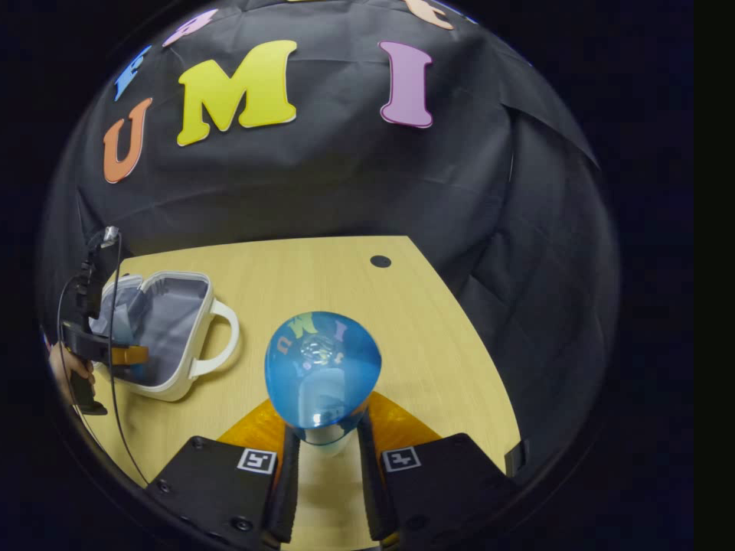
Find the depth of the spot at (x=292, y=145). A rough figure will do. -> about 49 centimeters
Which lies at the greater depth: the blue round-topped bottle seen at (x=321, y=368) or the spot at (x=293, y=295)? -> the spot at (x=293, y=295)
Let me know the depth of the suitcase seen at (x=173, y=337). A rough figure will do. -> about 33 centimeters
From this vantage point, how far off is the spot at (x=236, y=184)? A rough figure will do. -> about 53 centimeters
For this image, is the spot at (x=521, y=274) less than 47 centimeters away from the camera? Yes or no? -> no
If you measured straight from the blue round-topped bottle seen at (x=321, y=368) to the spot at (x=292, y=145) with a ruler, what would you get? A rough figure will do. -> about 60 centimeters
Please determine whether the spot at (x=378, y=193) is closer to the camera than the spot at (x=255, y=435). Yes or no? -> no
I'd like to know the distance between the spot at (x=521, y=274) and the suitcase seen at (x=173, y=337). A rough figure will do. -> about 108 centimeters
